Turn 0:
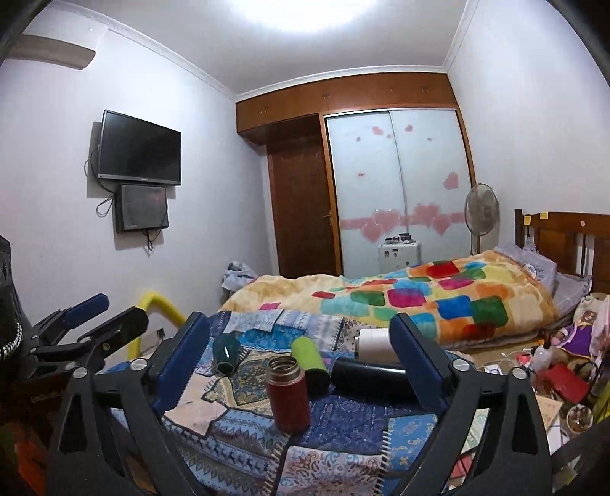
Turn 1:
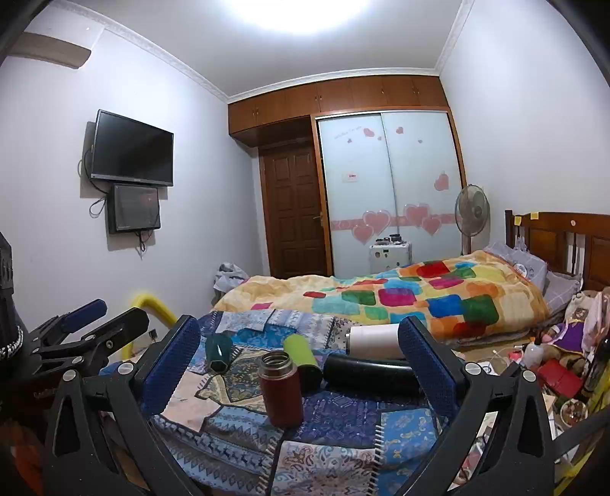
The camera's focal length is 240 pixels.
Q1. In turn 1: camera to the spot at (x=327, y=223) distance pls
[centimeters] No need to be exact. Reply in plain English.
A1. Its depth is about 236 centimeters.

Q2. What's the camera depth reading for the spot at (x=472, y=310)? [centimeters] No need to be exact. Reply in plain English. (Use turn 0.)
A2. Estimated at 70 centimeters.

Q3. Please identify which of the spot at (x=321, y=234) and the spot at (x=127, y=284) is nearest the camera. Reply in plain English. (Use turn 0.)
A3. Should be the spot at (x=127, y=284).

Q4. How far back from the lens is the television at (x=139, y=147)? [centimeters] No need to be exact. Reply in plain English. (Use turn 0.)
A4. Its depth is about 115 centimeters.

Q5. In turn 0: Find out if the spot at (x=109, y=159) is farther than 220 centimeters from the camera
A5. no

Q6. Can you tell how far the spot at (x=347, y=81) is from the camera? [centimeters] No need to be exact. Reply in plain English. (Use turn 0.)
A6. Approximately 205 centimeters.

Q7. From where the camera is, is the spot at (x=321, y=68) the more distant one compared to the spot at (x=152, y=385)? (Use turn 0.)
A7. yes

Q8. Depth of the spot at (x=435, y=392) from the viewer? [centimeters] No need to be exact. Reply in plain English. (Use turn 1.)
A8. Estimated at 7 centimeters.

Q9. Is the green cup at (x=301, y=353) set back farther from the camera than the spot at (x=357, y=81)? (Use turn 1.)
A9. no

